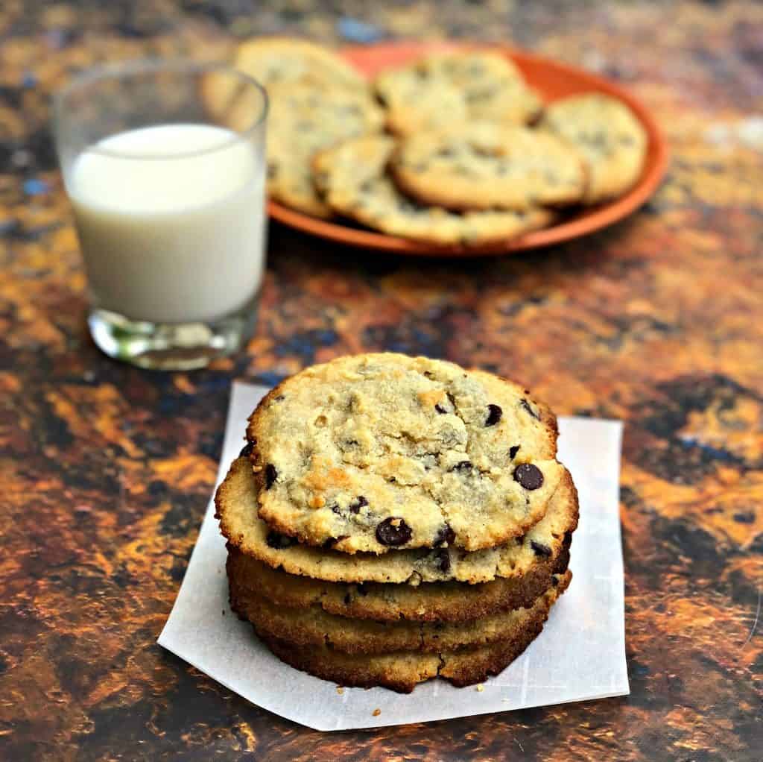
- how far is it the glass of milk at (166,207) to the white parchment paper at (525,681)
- 7.8in
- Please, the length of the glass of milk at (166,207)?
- 4.2in
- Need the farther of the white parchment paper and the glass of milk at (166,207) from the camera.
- the glass of milk
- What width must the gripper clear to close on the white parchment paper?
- 4.3in
